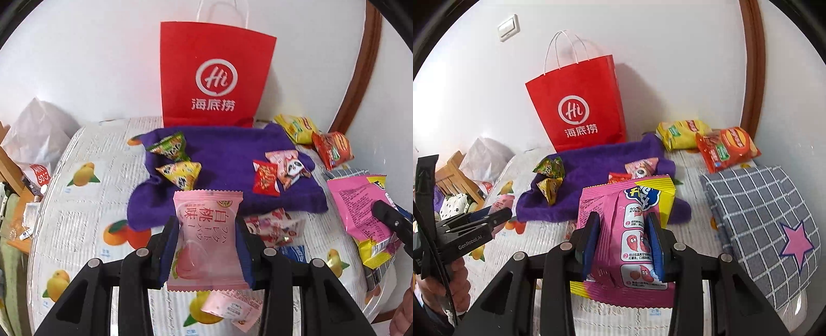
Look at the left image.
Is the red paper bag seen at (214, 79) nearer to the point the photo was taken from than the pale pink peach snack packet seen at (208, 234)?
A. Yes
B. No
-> B. No
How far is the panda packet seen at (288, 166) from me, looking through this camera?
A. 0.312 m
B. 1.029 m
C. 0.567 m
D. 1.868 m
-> A. 0.312 m
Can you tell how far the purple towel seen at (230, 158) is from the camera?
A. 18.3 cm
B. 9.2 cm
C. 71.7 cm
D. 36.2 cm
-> D. 36.2 cm
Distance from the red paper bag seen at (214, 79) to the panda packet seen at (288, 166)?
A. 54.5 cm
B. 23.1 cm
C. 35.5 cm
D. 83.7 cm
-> B. 23.1 cm
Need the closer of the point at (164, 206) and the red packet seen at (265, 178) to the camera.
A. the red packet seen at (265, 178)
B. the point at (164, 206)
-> B. the point at (164, 206)
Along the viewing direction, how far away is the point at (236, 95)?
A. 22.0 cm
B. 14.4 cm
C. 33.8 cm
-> C. 33.8 cm
